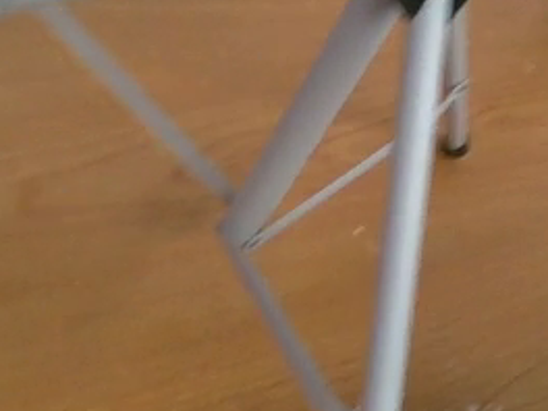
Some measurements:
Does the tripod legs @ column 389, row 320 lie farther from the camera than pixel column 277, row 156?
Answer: No
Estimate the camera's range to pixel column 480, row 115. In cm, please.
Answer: 63.9 centimeters
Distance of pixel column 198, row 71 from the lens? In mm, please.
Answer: 537 millimeters
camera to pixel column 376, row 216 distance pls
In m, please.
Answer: 0.519 meters
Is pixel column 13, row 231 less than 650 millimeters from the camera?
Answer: Yes
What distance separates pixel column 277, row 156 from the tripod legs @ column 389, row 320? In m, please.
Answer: 0.107 meters
